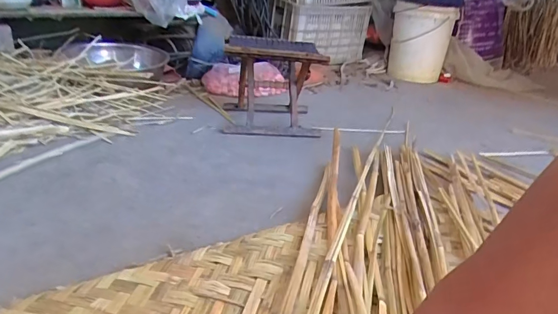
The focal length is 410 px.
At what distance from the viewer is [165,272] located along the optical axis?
2.083 feet

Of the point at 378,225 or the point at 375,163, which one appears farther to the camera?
the point at 375,163

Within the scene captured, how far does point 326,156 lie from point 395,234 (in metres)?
0.507

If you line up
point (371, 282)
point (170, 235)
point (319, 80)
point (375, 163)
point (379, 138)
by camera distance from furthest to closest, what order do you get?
point (319, 80)
point (379, 138)
point (375, 163)
point (170, 235)
point (371, 282)

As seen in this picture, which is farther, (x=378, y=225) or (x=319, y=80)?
(x=319, y=80)

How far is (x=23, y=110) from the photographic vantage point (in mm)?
1065

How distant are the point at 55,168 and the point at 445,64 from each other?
1.465m

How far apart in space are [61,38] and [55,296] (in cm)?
106.7

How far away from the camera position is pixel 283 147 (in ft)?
3.880

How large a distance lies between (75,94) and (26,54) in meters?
0.273

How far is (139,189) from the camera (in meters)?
0.894

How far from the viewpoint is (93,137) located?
3.547ft

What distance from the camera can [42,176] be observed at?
0.887 metres

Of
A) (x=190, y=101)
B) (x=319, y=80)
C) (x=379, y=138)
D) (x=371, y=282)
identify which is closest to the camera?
(x=371, y=282)

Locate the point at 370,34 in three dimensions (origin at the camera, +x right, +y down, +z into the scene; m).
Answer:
(0.376, -0.504, 1.704)

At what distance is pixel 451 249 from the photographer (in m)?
0.757

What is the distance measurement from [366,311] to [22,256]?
54.7 cm

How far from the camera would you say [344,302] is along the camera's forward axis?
598 mm

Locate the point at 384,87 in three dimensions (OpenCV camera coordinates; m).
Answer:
(0.424, -0.280, 1.673)

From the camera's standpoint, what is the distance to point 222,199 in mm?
877

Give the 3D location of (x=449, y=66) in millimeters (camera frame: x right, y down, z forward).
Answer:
(703, -375, 1709)

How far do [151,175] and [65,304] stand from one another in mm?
439
